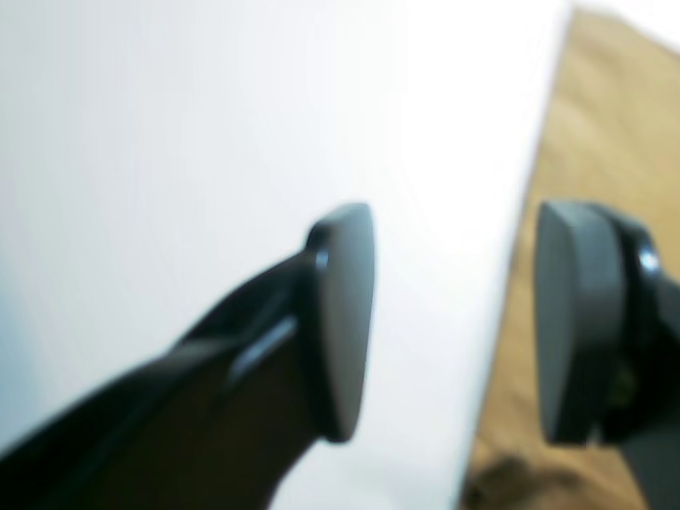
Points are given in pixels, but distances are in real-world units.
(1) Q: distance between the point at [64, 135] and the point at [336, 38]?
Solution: 12.4 cm
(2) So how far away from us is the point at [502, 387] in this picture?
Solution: 21.4 cm
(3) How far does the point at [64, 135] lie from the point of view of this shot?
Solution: 27.8 cm
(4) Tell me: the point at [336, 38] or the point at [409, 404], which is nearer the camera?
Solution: the point at [409, 404]
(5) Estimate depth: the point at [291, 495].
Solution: 22.0 cm
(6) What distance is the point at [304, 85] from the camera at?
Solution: 26.5 cm
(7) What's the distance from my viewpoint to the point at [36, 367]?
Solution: 25.1 cm
